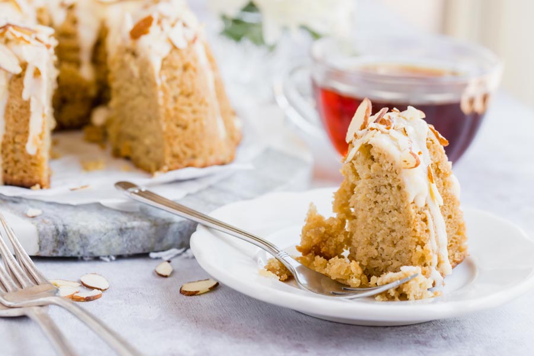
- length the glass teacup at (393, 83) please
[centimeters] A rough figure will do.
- 13 centimeters
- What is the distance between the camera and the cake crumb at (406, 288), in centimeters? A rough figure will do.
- 44 centimeters
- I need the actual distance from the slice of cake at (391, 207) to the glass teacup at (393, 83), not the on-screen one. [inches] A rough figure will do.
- 6 inches
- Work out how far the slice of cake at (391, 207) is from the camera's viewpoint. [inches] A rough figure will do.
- 18 inches
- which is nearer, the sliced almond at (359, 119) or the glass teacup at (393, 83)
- the sliced almond
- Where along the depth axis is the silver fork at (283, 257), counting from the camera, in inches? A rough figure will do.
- 18 inches
